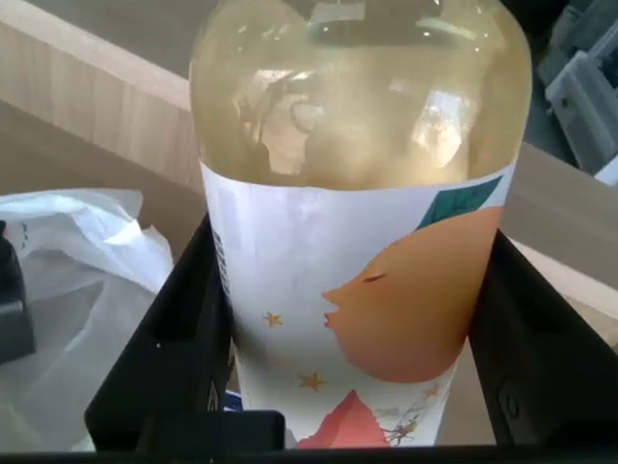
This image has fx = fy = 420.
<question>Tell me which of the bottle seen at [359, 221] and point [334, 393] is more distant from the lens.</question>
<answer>point [334, 393]</answer>
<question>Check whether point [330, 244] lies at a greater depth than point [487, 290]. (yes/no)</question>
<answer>no</answer>
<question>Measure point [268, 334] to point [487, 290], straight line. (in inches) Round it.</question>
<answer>2 in</answer>
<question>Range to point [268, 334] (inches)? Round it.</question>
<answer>3 in</answer>
